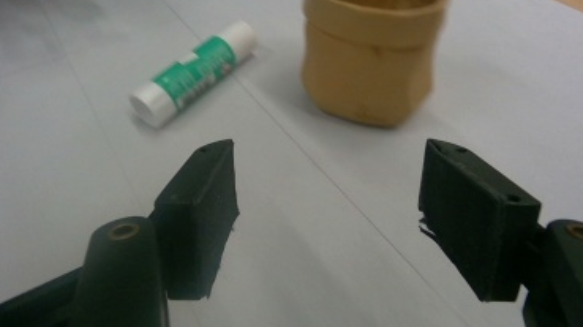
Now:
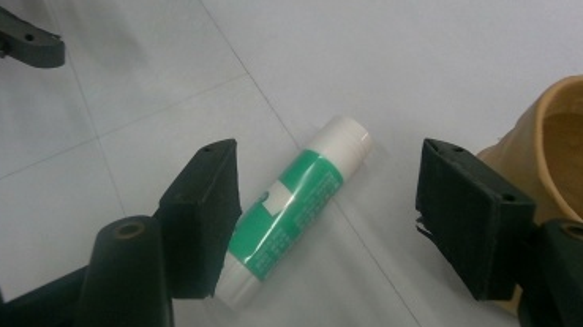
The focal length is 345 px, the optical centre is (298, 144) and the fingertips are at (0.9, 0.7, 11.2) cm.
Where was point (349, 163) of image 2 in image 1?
[241, 49]
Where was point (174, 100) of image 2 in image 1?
[126, 34]
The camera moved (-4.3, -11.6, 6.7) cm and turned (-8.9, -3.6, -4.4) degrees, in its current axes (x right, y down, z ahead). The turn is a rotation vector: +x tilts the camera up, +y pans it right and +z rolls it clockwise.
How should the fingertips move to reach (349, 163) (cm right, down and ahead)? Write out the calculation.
Same point in image 1: (241, 49)
Lens distortion: small
With the camera's turn undone = (241, 49) rotated by (8.9, 3.6, 4.4) degrees = (270, -14)
Disparity in y = -14 - 163 = -177 px
Pixels from centre = -14 - 144 = -158 px
Depth = (focal length * move down - pixels from centre * move ahead) / disparity = (345 * (-11.6) - (-158) * 6.7) / (-177) = (-4002 - (-1058.6)) / (-177) = -2943.4 / (-177) = 16.6 cm
Right of the camera = (x - centre x) * depth / focal length = (349 - 298) * 16.6 / 345 = 2.5 cm
Down from the camera = (y - centre y) * depth / focal length = (163 - 144) * 16.6 / 345 = 0.9 cm
From the fingertips = (right, down, depth) - fingertips = (2.5, 0.9, 16.6) - (0.9, 0.7, 11.2) = (1.6, 0.2, 5.4) cm
Between the fingers? no
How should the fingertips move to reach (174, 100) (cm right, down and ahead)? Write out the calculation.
Same point in image 1: (126, 34)
Lens distortion: small
With the camera's turn undone = (126, 34) rotated by (8.9, 3.6, 4.4) degrees = (153, -37)
Disparity in y = -37 - 100 = -137 px
Pixels from centre = -37 - 144 = -181 px
Depth = (focal length * move down - pixels from centre * move ahead) / disparity = (345 * (-11.6) - (-181) * 6.7) / (-137) = (-4002 - (-1212.7)) / (-137) = -2789.3 / (-137) = 20.4 cm
Right of the camera = (x - centre x) * depth / focal length = (174 - 298) * 20.4 / 345 = -7.3 cm
Down from the camera = (y - centre y) * depth / focal length = (100 - 144) * 20.4 / 345 = -2.6 cm
From the fingertips = (right, down, depth) - fingertips = (-7.3, -2.6, 20.4) - (0.9, 0.7, 11.2) = (-8.2, -3.3, 9.2) cm
Between the fingers? no
